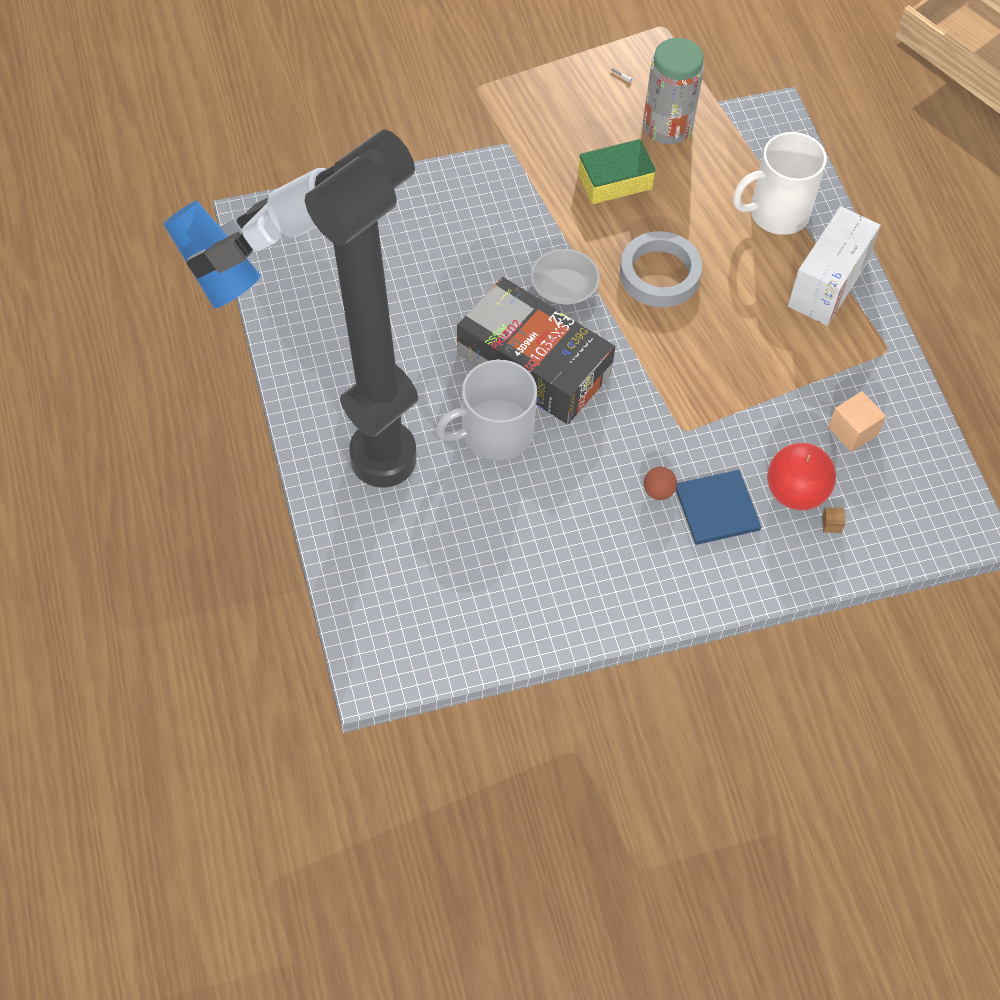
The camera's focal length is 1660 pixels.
I'm wondering how far the cup near (201, 237) is from the tile near (717, 507). Answer: Around 0.69 m.
Estimate, in the real 3D scene, the distance from the ball near (660, 483) to the sponge near (616, 171). Answer: Around 0.47 m.
Distance of pixel (203, 165) relative to pixel (793, 148)? Answer: Around 1.38 m.
In three-dimensional space, how far apart are pixel (691, 505) and pixel (751, 625)? Answer: Around 0.16 m.
